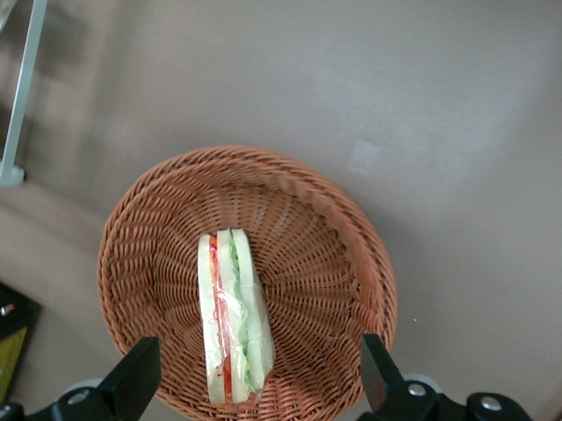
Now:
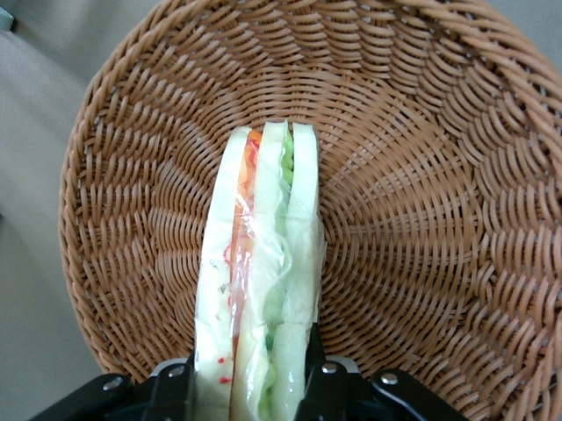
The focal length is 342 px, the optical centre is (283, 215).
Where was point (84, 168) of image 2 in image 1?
[111, 274]
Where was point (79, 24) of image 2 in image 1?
[75, 170]
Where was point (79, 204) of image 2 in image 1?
[112, 296]
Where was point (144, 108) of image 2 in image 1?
[139, 229]
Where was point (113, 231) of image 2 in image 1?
[135, 305]
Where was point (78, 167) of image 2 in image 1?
[107, 275]
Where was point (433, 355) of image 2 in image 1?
[340, 334]
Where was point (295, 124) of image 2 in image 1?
[233, 230]
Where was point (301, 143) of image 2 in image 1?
[239, 241]
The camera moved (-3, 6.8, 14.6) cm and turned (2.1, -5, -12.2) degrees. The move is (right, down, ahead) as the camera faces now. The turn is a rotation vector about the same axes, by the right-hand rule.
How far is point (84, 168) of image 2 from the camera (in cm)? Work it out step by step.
Match in image 1: (111, 274)
Lens distortion: small
Corrected for the turn = (111, 274) rotated by (-2.1, 5, 12.2) degrees = (137, 251)
Parallax in y = 251 − 168 = 83 px
Pixels from centre = 251 − 215 = 36 px
Depth = (focal length × move down − pixels from centre × move ahead) ÷ parallax = (342 × 6.8 − 36 × 14.6) ÷ 83 = (2325.6 − 525.6) ÷ 83 = 1800 ÷ 83 = 21.7 cm
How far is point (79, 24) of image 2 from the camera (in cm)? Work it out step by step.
Match in image 1: (75, 170)
Lens distortion: small
Corrected for the turn = (75, 170) rotated by (-2.1, 5, 12.2) degrees = (127, 147)
Parallax in y = 147 − 24 = 123 px
Pixels from centre = 147 − 215 = -68 px
Depth = (focal length × move down − pixels from centre × move ahead) ÷ parallax = (342 × 6.8 − (-68) × 14.6) ÷ 123 = (2325.6 − (-992.8)) ÷ 123 = 3318.4 ÷ 123 = 27.0 cm
